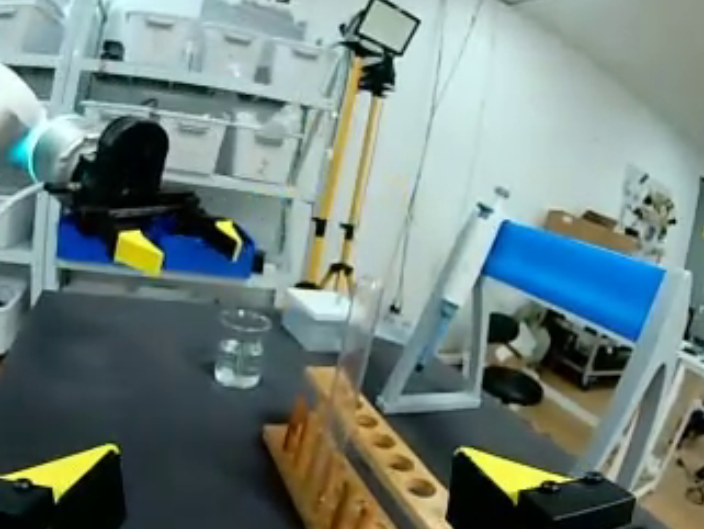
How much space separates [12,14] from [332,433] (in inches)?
80.60

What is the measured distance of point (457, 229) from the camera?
10.208 ft

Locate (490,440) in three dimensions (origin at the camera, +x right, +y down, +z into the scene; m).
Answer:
(0.183, 0.220, 0.547)

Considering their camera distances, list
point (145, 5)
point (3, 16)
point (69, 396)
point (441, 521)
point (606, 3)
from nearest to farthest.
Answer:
point (441, 521)
point (69, 396)
point (3, 16)
point (145, 5)
point (606, 3)

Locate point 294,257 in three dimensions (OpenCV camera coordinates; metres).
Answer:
(-0.314, -0.038, 2.550)

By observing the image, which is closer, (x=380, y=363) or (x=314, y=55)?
(x=380, y=363)

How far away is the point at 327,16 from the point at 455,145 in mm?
1166

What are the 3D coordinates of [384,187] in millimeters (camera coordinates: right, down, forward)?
(204, -467, 2795)

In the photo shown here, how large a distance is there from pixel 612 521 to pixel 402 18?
203.7 cm

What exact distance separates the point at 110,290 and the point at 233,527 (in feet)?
6.76

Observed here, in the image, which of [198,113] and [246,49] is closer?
[246,49]

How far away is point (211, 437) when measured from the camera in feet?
1.41

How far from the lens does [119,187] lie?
39.8 centimetres

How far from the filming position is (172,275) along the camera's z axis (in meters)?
1.83

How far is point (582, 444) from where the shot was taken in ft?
7.25

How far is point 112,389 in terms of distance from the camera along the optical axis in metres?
0.47

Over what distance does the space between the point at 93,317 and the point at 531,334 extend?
287.8cm

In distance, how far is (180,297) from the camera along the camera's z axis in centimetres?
219.5

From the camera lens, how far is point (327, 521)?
1.080 feet

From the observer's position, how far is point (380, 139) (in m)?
2.71

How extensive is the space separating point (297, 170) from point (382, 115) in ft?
2.27

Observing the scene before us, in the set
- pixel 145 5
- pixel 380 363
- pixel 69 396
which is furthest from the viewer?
pixel 145 5

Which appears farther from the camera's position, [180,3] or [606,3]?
[606,3]
